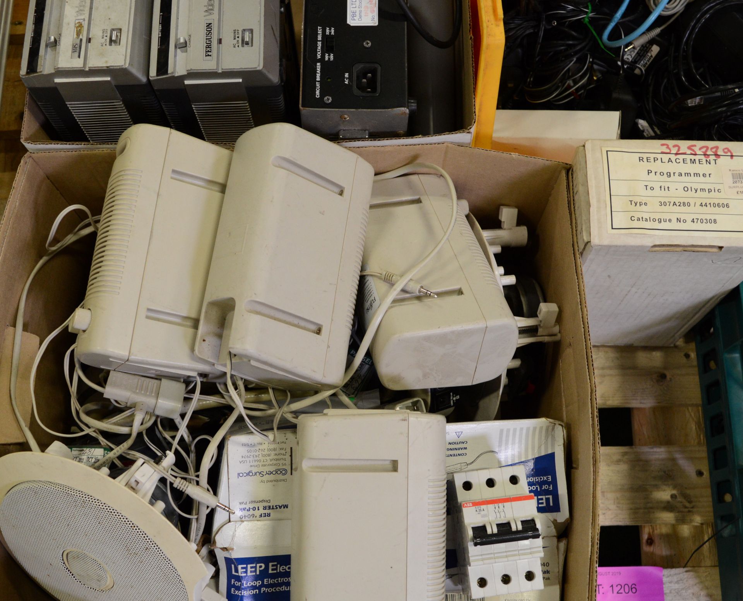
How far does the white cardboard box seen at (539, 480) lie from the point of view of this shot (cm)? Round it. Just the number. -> 59
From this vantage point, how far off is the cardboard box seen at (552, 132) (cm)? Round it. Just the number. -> 69
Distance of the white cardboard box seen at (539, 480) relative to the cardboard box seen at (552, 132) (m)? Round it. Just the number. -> 0.27
